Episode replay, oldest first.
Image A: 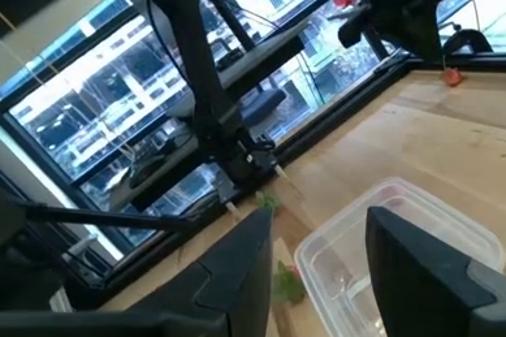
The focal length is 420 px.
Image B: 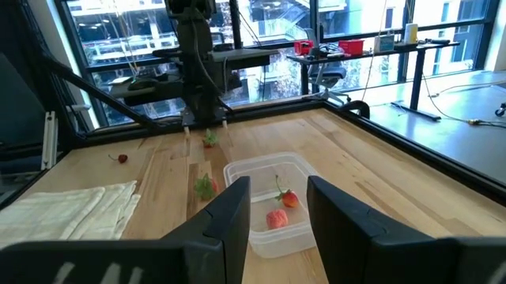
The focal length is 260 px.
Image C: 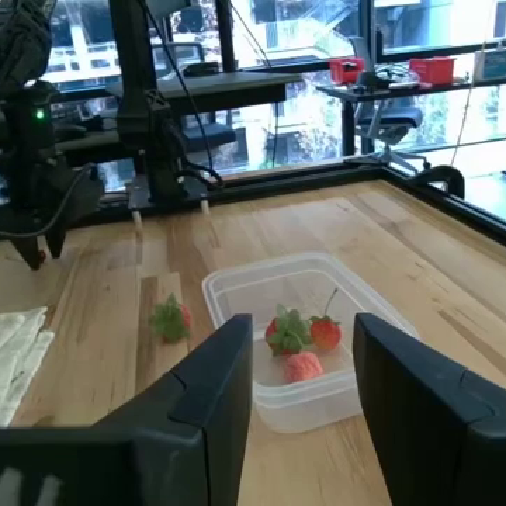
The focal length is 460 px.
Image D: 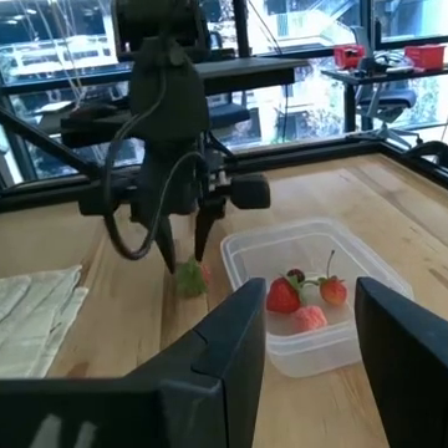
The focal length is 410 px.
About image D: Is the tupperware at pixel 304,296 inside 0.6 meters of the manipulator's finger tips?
Yes
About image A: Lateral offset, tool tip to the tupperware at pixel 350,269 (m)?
0.054 meters right
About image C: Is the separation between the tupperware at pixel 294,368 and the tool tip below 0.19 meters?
No
